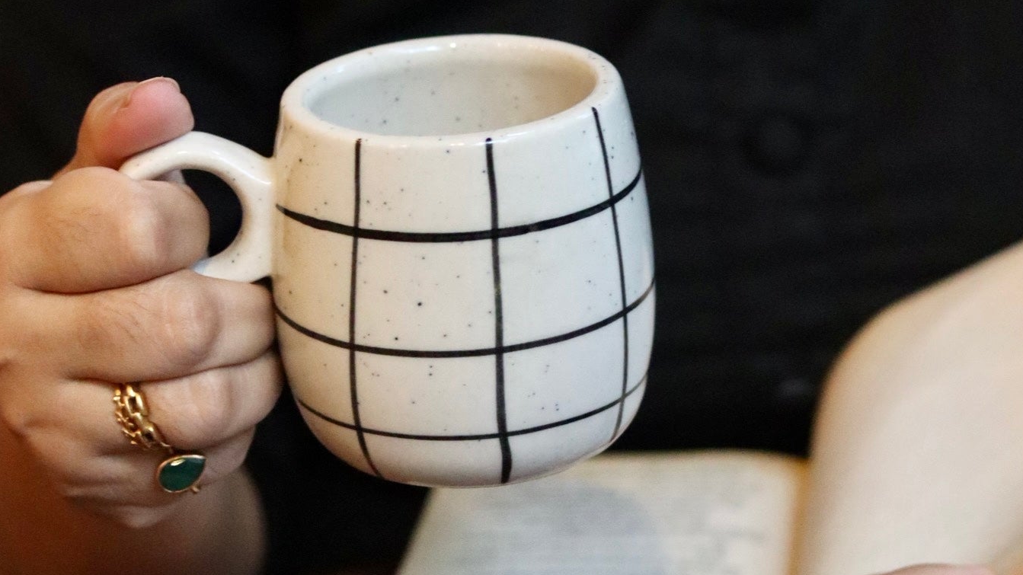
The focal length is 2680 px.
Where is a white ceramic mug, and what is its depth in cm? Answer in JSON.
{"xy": [449, 254], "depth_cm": 60.2}
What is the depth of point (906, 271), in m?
0.878
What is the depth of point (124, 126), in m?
0.640
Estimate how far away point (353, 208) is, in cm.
60.6
